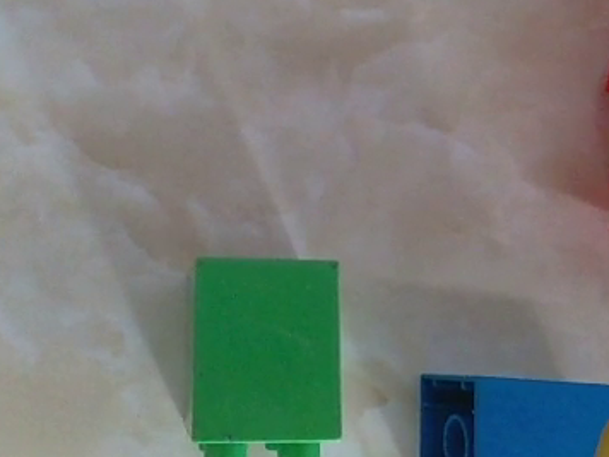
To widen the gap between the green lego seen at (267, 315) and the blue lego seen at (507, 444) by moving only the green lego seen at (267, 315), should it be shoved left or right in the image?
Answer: left
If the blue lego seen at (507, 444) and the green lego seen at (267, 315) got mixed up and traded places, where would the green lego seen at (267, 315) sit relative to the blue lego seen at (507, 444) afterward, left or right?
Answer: right
